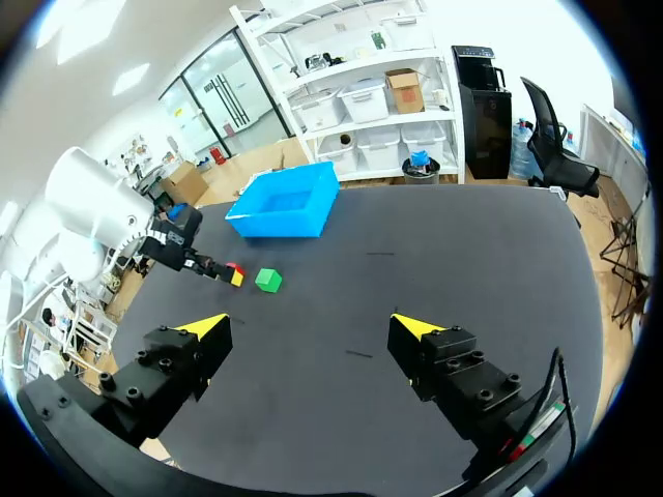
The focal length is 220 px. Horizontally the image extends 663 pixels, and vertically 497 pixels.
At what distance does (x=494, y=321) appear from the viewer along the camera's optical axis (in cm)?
19.5

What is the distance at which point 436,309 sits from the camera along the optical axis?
246 millimetres

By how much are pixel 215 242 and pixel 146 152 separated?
509.4cm

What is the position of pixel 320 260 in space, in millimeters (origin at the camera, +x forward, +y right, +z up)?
(379, 3, -32)

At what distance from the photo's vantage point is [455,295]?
24.5cm

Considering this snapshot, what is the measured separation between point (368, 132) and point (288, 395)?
5.351 ft

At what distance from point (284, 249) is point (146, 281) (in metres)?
0.583

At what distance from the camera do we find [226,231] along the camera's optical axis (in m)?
0.575

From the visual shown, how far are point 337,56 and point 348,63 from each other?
0.297 meters

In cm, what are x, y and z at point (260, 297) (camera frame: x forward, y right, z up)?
(37.3, -10.4, -10.0)

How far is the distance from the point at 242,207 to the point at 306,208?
8.60 inches

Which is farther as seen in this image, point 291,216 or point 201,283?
point 201,283

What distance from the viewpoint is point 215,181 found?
332.2 centimetres

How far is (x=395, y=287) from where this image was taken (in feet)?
0.960

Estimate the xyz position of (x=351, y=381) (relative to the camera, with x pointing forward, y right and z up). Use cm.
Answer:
(22.6, 4.0, -17.1)

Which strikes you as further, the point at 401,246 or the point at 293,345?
the point at 401,246

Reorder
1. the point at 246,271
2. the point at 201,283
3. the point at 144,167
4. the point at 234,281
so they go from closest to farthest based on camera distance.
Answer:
1. the point at 234,281
2. the point at 246,271
3. the point at 201,283
4. the point at 144,167

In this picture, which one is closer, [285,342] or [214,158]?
[285,342]

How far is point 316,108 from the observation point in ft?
4.102

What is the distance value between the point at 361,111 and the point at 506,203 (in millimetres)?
1129

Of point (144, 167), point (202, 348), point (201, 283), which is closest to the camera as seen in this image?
point (202, 348)

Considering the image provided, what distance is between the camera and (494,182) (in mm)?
1199

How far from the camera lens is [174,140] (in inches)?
151.87
